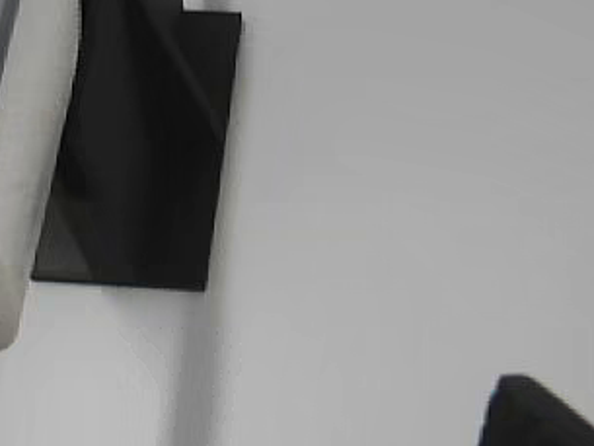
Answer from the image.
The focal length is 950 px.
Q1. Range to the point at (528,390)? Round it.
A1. 11 centimetres

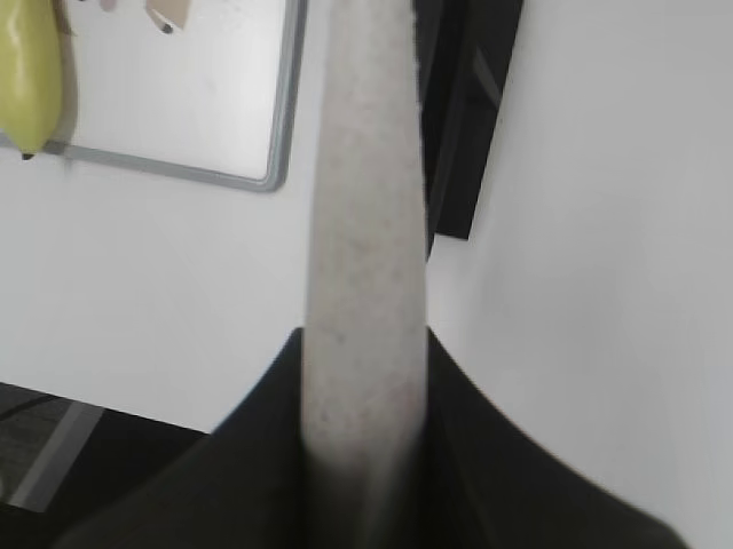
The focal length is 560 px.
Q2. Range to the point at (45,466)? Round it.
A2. 62 centimetres

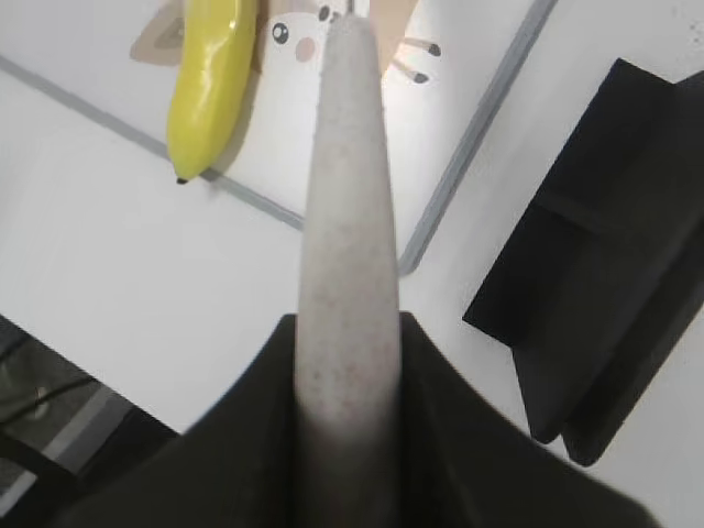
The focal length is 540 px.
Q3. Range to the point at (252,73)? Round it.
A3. 31 centimetres

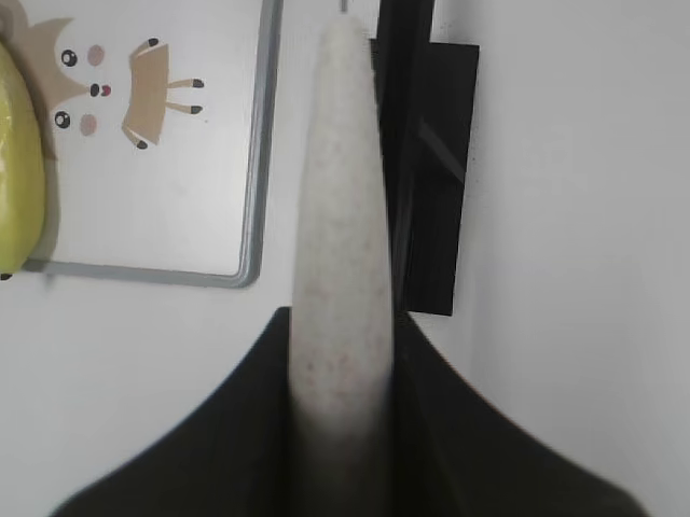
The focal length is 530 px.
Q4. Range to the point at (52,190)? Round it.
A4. 32 centimetres

